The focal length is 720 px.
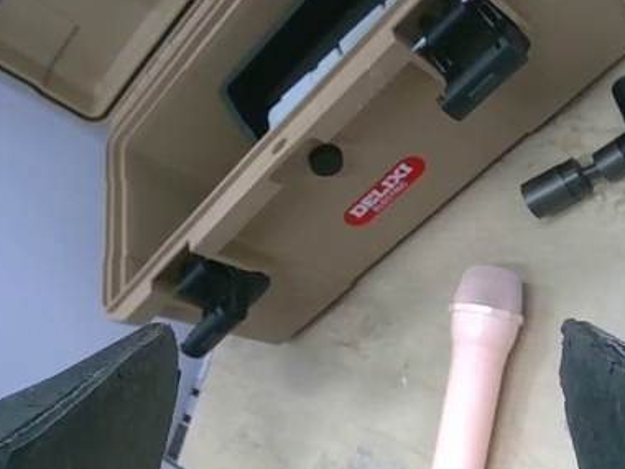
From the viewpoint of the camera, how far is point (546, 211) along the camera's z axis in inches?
18.65

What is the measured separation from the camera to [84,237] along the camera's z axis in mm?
762

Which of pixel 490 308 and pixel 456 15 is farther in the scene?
pixel 490 308

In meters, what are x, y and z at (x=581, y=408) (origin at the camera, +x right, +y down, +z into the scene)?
(0.051, 0.033, 0.130)

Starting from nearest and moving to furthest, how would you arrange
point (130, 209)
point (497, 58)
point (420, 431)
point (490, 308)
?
1. point (497, 58)
2. point (490, 308)
3. point (420, 431)
4. point (130, 209)

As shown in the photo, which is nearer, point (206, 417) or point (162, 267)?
point (162, 267)

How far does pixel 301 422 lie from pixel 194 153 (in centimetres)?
28.8

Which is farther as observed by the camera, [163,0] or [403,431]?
[163,0]

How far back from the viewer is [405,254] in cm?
59.3

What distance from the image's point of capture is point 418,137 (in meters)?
0.498

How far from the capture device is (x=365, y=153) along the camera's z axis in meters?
0.500

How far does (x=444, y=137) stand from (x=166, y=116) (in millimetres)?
302

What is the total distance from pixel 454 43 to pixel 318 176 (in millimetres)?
139

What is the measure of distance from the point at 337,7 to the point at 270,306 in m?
0.264

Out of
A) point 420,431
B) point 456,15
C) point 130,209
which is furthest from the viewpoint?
point 130,209

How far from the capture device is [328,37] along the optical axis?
25.12 inches

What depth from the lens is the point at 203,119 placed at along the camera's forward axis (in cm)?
70.0

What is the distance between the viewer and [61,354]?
0.750 meters

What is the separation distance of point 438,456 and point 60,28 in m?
0.508

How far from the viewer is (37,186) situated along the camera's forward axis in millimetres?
733

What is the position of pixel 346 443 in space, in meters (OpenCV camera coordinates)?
(0.028, 0.168, 0.569)

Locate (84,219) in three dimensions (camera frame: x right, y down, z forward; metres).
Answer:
(-0.234, -0.015, 0.762)

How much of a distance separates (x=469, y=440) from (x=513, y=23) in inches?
10.11
